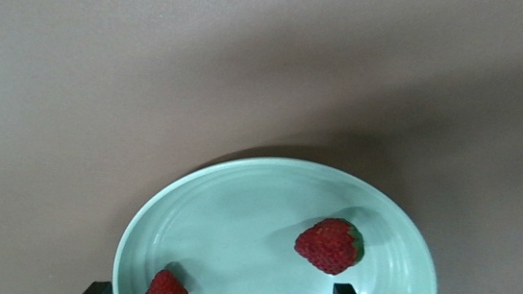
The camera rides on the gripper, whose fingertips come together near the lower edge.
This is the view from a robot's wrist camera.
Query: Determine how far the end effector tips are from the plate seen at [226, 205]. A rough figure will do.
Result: Around 7 centimetres
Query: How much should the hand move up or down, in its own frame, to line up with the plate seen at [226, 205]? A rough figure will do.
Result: Up 2 centimetres
